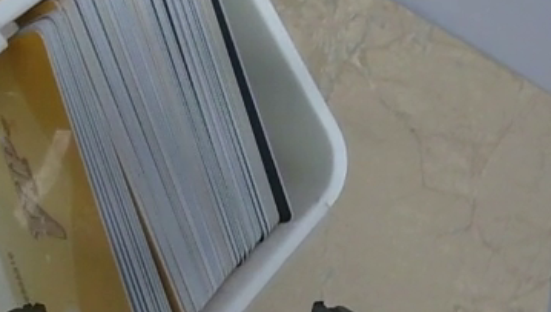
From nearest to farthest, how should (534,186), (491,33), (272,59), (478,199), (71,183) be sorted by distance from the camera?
(71,183)
(272,59)
(491,33)
(478,199)
(534,186)

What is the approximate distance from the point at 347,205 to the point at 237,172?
130 mm

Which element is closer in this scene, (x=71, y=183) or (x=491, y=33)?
(x=71, y=183)

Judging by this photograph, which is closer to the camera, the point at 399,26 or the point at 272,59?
the point at 272,59

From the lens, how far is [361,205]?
0.308 m

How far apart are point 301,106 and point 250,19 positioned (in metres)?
0.030

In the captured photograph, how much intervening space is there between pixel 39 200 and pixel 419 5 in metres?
0.226

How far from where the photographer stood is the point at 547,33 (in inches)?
13.42

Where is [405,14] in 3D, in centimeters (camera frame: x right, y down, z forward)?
(6.1, -6.8, 33.2)

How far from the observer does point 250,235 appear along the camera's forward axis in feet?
0.604

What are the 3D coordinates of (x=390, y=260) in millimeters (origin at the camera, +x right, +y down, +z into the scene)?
(53, 49, 322)

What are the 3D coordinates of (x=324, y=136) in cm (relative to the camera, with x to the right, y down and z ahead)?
(1.4, -0.6, 20.1)

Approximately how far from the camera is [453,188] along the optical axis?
0.358 m

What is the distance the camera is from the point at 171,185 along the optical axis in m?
0.164

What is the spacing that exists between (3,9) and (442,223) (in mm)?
266

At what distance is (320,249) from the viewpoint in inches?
11.40

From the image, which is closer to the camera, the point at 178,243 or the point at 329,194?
the point at 178,243

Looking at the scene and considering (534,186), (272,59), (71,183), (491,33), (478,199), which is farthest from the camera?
(534,186)

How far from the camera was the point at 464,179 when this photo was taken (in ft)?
1.195

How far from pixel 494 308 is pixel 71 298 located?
28.3cm

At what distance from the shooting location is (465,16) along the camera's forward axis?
0.335 meters

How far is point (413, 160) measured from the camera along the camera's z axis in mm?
335

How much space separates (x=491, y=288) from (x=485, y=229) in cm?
3.3
